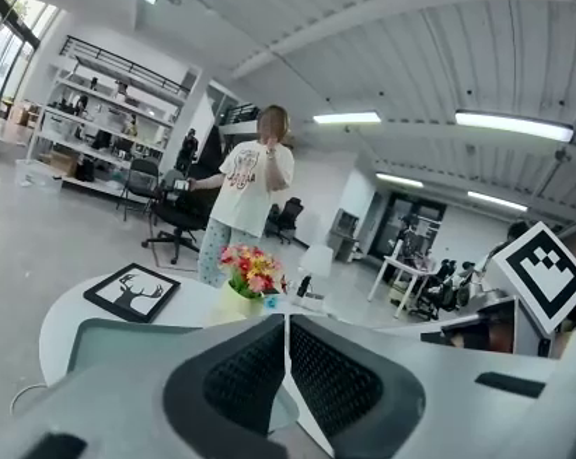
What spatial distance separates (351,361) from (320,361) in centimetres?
1.9

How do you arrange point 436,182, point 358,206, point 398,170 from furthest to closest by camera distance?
point 358,206 > point 398,170 > point 436,182

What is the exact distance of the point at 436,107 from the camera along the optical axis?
218.6cm

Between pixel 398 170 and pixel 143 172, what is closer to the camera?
pixel 143 172

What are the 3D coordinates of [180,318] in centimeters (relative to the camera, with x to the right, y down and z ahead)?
(-23.6, 20.0, 42.5)

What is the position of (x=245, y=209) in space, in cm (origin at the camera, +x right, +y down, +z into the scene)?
(-25.1, -12.0, 124.2)

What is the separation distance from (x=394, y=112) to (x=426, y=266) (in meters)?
2.511

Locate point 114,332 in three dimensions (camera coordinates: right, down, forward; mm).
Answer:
(-301, 186, 293)

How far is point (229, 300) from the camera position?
49.6cm

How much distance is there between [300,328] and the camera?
0.097m

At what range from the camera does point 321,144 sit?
5232mm

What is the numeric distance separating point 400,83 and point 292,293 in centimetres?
270.4

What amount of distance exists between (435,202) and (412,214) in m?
0.662

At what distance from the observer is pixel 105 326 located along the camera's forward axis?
0.290 m

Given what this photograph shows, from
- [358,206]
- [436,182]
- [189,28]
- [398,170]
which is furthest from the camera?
[358,206]

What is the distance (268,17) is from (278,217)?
394.7 centimetres

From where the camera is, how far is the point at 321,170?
528.7cm

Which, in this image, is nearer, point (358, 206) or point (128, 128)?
point (128, 128)

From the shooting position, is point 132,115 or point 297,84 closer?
point 132,115

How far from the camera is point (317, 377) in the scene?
0.085 metres

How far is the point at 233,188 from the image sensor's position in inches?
49.43

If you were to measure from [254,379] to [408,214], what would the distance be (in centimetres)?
558.7

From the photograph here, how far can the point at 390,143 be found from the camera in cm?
378.2
